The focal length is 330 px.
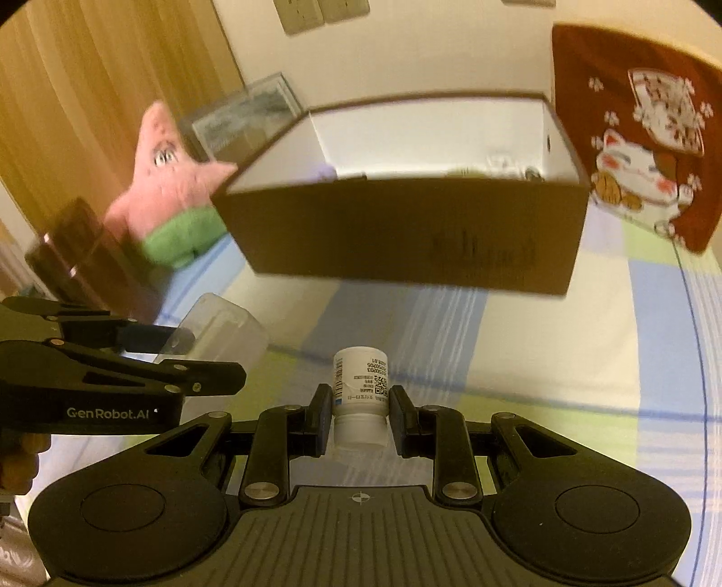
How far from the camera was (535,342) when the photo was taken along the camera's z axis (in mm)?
251

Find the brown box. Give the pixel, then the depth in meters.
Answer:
[405,234], 0.273 meters

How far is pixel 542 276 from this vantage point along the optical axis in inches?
10.16

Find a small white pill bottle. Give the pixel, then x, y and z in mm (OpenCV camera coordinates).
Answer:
(359,397), at (0, 34, 132)

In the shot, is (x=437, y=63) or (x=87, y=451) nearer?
(x=87, y=451)

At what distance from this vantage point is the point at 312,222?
0.296 m

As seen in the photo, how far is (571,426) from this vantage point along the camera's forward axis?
7.87 inches

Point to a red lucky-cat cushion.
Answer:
(640, 153)

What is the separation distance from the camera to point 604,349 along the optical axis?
0.742 ft

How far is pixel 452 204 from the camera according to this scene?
23.4 centimetres

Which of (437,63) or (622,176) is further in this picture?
(437,63)

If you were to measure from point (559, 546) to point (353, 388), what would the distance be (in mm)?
104

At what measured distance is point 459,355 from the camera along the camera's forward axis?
0.265 m

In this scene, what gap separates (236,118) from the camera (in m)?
0.508

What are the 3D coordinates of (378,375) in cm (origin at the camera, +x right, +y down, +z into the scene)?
(0.7, 2.6, 14.0)

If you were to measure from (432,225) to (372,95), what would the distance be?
1.387ft

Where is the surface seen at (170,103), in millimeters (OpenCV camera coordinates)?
(-330, -361, 431)

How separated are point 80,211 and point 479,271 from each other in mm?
435

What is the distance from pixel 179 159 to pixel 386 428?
1.569 ft

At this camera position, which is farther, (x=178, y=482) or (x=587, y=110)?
(x=587, y=110)

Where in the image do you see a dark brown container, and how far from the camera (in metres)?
(76,258), 0.278 metres
